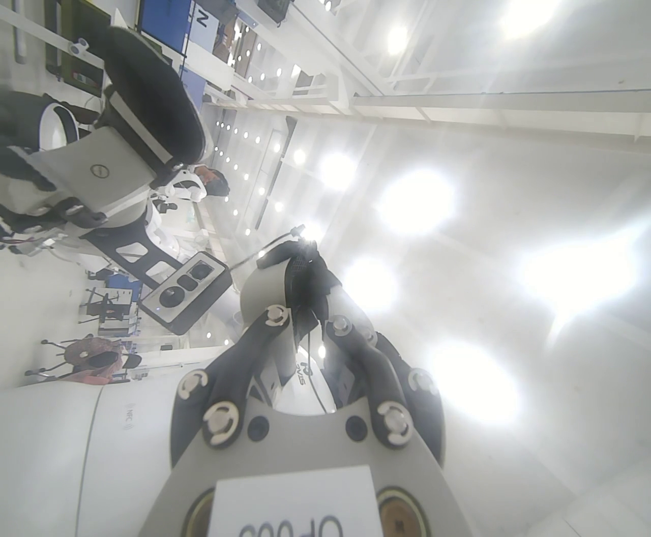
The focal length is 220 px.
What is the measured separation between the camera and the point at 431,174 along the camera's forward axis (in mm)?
3389

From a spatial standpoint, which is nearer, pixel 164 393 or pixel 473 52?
pixel 164 393

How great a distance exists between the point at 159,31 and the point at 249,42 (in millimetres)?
2557

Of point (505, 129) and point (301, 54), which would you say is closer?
point (505, 129)

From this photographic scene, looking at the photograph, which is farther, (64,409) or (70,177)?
(64,409)

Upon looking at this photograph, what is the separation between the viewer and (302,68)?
5425 mm

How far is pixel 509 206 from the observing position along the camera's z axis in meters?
2.648

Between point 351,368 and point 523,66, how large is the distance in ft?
13.891

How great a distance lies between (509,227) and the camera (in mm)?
2624

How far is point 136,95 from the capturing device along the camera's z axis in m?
0.132

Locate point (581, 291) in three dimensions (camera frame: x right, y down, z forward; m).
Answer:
(2.549, 0.231, 2.156)

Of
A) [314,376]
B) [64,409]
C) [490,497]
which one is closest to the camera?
[64,409]

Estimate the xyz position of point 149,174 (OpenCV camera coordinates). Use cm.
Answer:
(-10.9, -6.2, 15.2)

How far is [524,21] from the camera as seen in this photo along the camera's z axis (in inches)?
104.17

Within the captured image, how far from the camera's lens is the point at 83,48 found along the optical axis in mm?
1326

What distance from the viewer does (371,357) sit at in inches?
3.11

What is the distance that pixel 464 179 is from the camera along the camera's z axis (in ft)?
10.014

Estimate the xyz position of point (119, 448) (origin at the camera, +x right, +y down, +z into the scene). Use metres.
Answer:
(-0.244, 0.229, 0.286)

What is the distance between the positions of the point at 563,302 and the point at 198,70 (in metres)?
7.754

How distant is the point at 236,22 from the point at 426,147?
5759 mm

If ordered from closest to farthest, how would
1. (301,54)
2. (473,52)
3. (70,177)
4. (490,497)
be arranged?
(70,177) → (490,497) → (473,52) → (301,54)

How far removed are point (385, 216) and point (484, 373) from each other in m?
2.572

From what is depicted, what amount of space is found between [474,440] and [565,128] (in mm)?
3600
